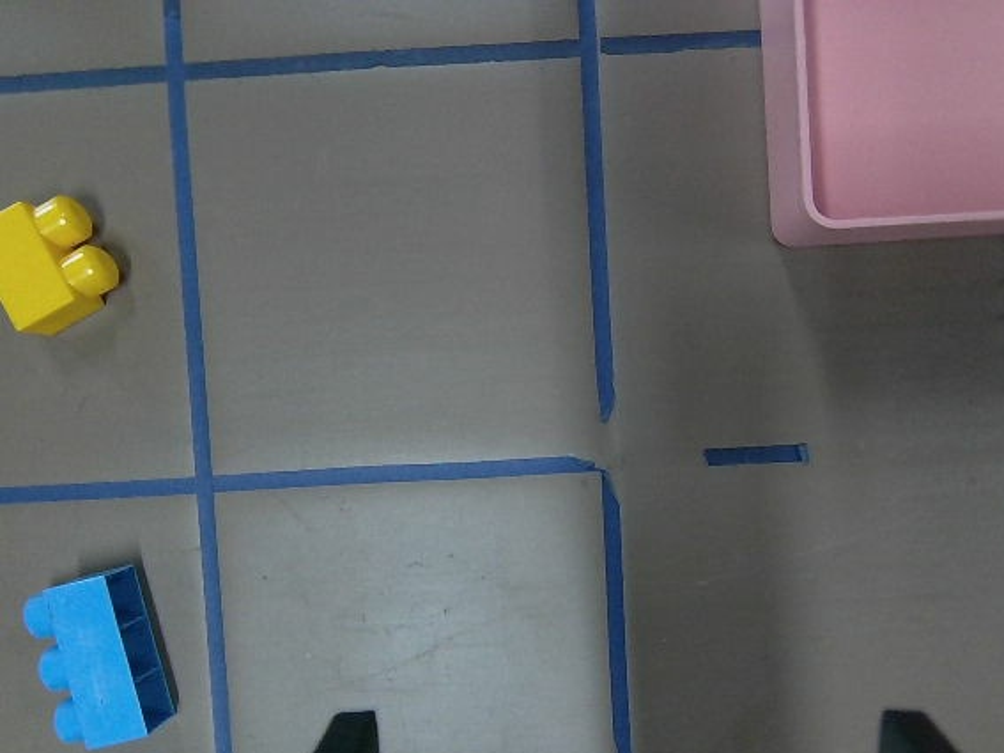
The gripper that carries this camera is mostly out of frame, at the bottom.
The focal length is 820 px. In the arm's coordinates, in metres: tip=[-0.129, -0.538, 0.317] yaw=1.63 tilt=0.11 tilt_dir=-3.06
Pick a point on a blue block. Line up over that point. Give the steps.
Blue block: at (103, 659)
Going straight down, the gripper lands at: (599, 523)
Offset right in the image ≈ -0.280 m
Offset up in the image ≈ -0.068 m
Image right, in the arm's axes = (cos(yaw), sin(yaw)) = (cos(1.63), sin(1.63)) = (-0.059, 0.998)
Image up, in the arm's axes = (-sin(yaw), cos(yaw)) = (-0.998, -0.059)
Move = offset right × image right + offset up × image up = -0.280 × (-0.059, 0.998) + (-0.068) × (-0.998, -0.059) = (0.084, -0.275) m
New position = tip + move = (-0.129, -0.538) + (0.084, -0.275) = (-0.045, -0.813) m
Length of the move = √(0.084² + (-0.275)²) = 0.288 m
Lined up before the move (within 0.02 m)? 0.288 ≥ 0.02, so no
